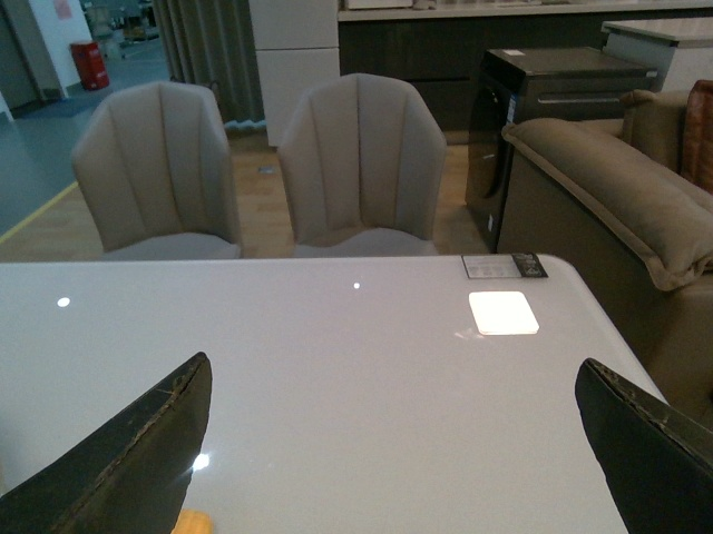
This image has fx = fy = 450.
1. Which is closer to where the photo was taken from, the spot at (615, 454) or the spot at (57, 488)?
spot at (57, 488)
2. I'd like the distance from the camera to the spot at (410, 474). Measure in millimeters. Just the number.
470
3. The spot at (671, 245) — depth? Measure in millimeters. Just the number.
948
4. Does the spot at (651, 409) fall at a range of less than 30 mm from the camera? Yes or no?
No
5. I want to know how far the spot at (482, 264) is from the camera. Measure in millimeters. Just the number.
823
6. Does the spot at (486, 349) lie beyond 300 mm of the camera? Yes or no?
Yes
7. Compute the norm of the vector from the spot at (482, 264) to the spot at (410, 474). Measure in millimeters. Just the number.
457
